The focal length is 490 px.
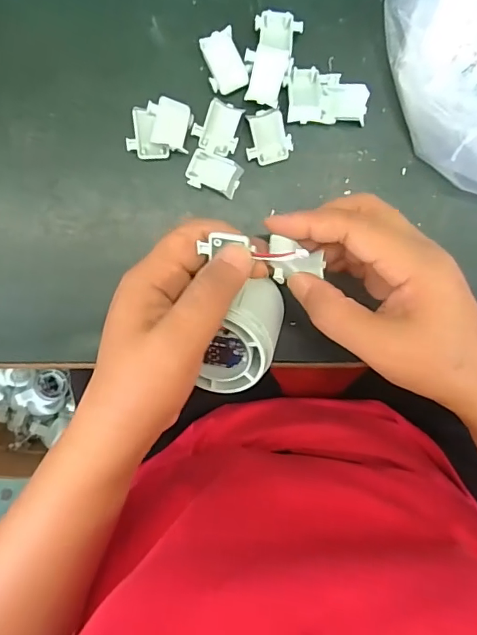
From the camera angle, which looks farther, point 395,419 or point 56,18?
point 395,419

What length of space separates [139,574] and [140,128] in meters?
0.251

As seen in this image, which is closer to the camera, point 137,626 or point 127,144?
point 137,626

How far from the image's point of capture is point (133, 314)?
23.4 cm

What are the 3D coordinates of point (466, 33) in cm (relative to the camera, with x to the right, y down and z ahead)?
(13.9, -17.3, 29.5)

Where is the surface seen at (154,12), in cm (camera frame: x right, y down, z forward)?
(-5.3, -19.3, 30.8)

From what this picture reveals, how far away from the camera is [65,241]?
32.3 centimetres

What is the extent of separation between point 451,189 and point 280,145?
11.7 centimetres

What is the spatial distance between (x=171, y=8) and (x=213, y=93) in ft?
0.194

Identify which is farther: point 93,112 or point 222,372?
point 93,112

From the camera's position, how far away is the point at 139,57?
30.9 cm

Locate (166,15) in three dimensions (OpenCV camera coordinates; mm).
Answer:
(-46, -192, 308)

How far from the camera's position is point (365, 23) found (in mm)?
312

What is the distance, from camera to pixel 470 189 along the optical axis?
312 millimetres

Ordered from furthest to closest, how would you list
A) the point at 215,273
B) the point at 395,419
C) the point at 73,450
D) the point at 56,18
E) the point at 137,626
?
the point at 395,419, the point at 56,18, the point at 73,450, the point at 215,273, the point at 137,626

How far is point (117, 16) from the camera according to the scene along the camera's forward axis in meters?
0.306

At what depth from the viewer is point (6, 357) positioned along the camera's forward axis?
1.066ft

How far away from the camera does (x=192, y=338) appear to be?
224 millimetres

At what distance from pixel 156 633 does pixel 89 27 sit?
332 millimetres

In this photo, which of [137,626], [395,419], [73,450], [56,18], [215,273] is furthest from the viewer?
[395,419]

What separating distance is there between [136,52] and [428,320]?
0.242 m

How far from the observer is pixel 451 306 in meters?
0.235

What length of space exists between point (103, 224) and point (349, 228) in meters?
0.166
